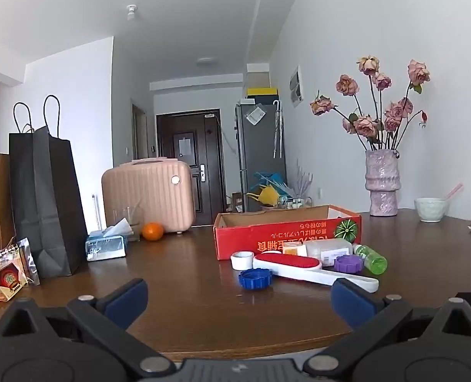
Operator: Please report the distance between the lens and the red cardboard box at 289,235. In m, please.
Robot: The depth is 0.588m.
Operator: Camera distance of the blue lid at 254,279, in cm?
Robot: Around 42.0cm.
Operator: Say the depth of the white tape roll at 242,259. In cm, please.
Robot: 52.2cm or so.
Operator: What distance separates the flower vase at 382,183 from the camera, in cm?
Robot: About 91.6cm.
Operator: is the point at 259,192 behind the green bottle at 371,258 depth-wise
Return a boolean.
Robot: true
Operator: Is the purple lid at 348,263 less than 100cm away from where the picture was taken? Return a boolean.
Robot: true
